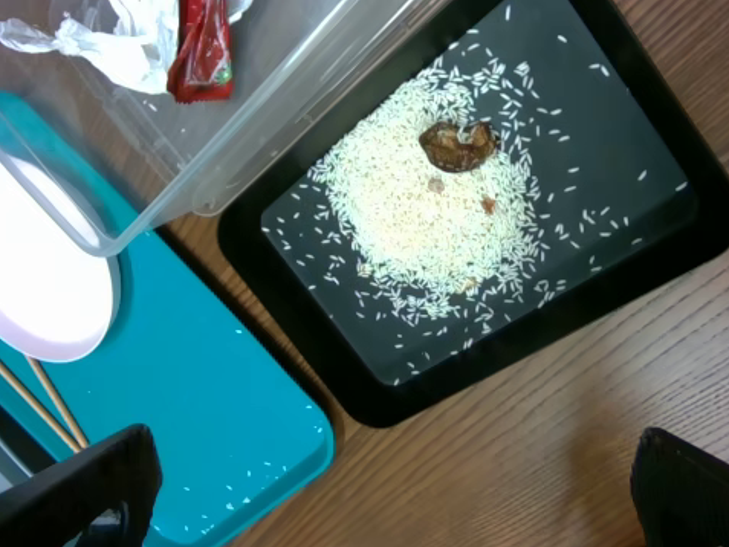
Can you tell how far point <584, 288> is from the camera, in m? About 0.306m
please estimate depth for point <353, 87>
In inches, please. About 12.4in
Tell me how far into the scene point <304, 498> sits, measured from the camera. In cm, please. About 45.4cm
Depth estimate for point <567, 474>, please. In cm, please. About 35.7cm
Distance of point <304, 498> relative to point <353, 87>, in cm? About 35.5cm
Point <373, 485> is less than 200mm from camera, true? No
